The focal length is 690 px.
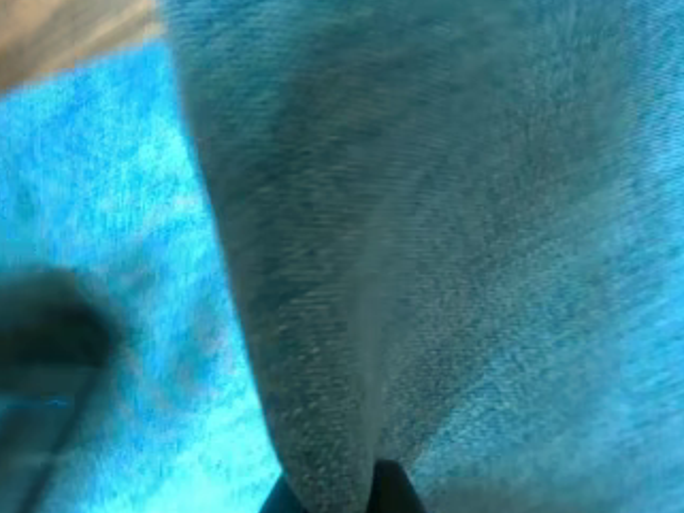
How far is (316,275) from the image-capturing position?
208 millimetres

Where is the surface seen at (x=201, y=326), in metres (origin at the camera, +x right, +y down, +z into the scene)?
(-0.045, 0.022, 0.221)

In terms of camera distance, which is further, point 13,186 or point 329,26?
point 13,186

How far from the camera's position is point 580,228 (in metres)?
0.194

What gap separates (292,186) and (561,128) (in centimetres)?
7.8

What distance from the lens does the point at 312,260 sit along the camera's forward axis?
0.208 m

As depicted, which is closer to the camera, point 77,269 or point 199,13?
point 199,13

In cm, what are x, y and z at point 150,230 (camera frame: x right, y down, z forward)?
(-6.0, -0.8, 21.7)

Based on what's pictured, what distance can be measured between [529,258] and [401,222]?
0.124ft

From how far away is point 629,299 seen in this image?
19.8 centimetres

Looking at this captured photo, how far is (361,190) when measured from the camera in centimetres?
20.3

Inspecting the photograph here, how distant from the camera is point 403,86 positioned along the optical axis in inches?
7.71

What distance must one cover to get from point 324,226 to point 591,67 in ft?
0.284

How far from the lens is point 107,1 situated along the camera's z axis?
0.203 metres

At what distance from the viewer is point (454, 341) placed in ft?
0.662

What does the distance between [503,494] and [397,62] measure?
129mm

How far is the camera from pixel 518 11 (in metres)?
0.186

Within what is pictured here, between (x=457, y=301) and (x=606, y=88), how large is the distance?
71 mm

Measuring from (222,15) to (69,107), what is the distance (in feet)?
0.183

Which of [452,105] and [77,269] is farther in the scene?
[77,269]

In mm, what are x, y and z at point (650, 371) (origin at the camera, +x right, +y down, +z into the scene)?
(91, 34, 203)
